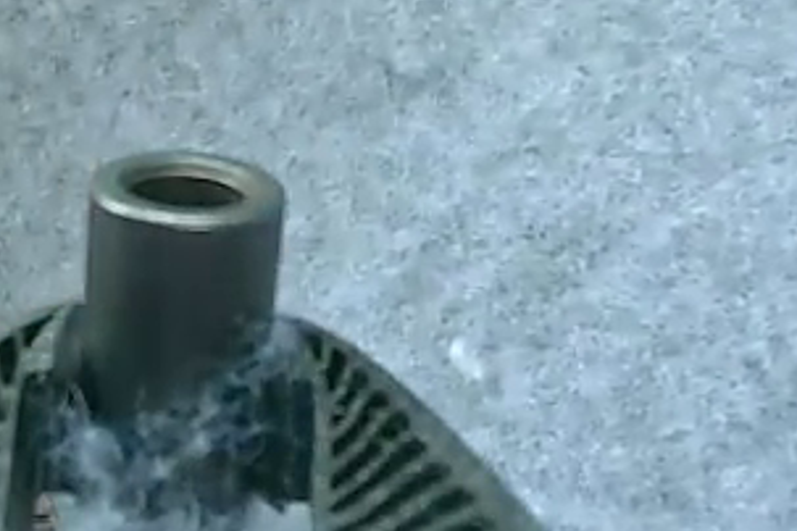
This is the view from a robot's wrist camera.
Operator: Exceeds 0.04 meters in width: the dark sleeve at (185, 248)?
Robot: Nope.
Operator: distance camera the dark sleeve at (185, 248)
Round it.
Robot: 11 centimeters.
